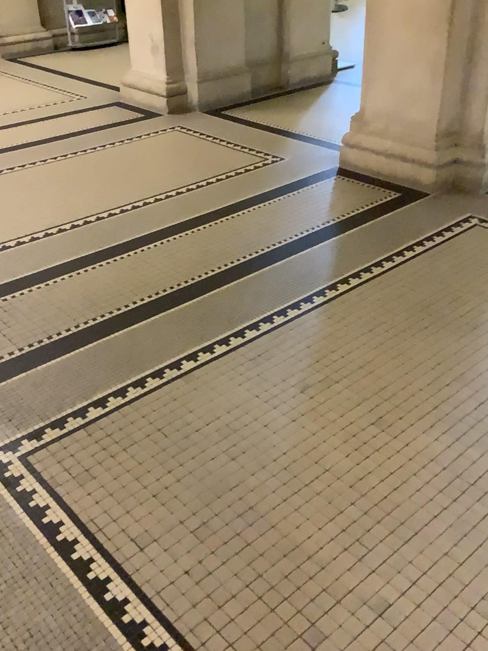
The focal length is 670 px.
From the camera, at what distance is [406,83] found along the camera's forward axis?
12.7 feet

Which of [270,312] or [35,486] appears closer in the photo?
[35,486]

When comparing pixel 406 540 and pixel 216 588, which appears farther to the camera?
pixel 406 540

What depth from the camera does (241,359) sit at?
8.27 feet

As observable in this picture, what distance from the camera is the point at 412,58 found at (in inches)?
148

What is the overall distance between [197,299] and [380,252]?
0.98m

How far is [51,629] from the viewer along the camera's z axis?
5.24 feet

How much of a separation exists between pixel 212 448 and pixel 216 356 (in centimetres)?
50

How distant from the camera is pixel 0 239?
11.4ft

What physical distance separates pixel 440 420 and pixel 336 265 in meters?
1.15

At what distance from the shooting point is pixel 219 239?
3.45 metres

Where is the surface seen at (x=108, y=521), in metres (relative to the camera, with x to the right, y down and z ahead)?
(-0.37, 0.53, 1.86)

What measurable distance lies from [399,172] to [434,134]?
29 cm

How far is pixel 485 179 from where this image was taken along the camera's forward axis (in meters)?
3.88

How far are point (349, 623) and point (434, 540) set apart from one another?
35 cm

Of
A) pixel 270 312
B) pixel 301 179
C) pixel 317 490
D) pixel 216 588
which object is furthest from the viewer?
pixel 301 179

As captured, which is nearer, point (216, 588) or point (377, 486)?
point (216, 588)

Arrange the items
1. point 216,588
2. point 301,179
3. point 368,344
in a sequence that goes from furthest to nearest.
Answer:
point 301,179, point 368,344, point 216,588

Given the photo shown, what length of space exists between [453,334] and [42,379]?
1.56 metres

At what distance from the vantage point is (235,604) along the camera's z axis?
5.39 ft

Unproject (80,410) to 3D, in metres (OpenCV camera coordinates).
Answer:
(-0.55, 0.29, 2.27)

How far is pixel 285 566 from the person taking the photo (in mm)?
1738

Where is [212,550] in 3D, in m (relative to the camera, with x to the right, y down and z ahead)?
(-0.08, 0.58, 1.78)
